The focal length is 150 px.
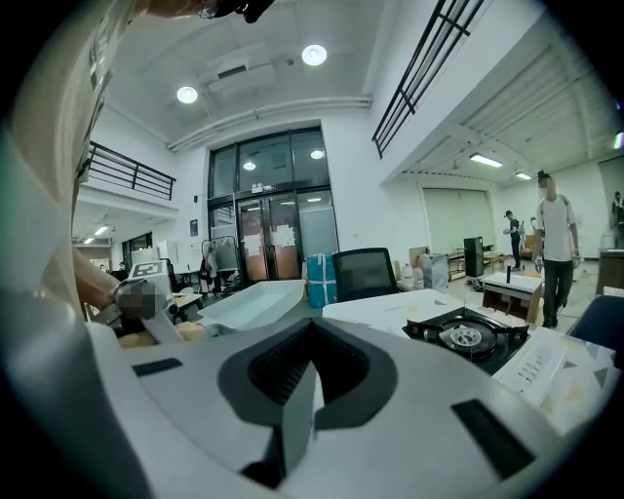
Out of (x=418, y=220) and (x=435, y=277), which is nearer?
(x=435, y=277)

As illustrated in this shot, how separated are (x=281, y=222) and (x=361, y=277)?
9.508 ft

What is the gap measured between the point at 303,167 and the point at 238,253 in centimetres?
281.3

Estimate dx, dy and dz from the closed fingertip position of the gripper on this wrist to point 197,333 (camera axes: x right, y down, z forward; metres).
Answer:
(-0.151, 0.068, 0.047)

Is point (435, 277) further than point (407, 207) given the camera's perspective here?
No

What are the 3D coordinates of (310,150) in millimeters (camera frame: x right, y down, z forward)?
(-46, -2600, 3607)

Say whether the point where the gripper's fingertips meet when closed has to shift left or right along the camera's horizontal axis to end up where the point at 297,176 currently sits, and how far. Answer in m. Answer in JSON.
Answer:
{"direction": "left", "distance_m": 0.368}

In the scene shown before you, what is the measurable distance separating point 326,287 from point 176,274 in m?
3.755

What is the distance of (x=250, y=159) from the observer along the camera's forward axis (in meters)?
3.642

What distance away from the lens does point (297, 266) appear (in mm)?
3622

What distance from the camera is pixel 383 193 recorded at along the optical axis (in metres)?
3.231

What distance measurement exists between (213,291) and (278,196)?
3000 millimetres

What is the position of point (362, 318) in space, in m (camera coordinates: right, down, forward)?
(0.192, 0.279, 0.517)

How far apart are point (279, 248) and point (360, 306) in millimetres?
3189

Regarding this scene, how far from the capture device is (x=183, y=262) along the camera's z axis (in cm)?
327.9

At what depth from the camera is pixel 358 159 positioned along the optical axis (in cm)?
322.8

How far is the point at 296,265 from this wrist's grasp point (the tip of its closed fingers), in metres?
3.563

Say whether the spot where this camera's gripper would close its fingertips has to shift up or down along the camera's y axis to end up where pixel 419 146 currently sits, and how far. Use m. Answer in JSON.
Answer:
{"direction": "up", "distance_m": 1.618}

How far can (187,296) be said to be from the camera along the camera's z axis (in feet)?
3.241

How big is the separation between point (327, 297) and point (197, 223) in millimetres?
3706

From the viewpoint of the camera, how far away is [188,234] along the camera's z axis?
3.298 meters

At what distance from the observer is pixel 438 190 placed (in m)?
3.188

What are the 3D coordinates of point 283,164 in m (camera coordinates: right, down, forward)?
(-0.779, -2.197, 3.627)

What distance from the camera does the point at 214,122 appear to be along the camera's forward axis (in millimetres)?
2819
